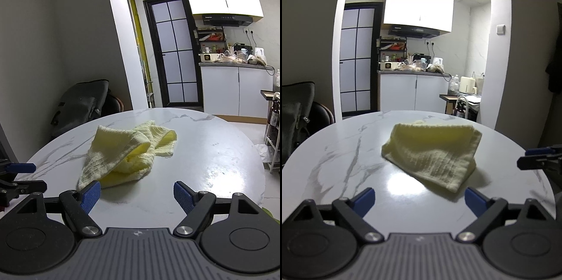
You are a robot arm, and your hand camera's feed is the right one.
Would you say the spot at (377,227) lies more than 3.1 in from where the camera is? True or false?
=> true
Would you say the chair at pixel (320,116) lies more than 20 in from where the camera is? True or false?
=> true
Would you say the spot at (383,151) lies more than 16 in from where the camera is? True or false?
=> false
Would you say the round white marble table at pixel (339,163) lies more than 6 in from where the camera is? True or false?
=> true
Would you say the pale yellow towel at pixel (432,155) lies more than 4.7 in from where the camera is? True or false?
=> true
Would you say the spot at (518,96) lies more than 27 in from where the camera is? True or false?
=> true
